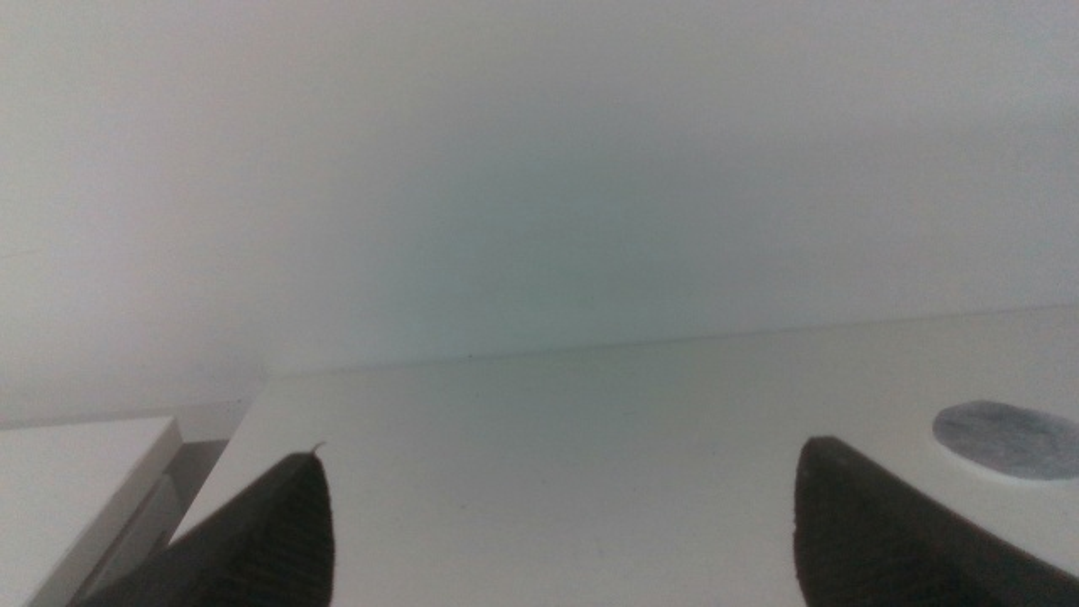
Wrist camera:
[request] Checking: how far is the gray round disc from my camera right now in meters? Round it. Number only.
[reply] 0.48
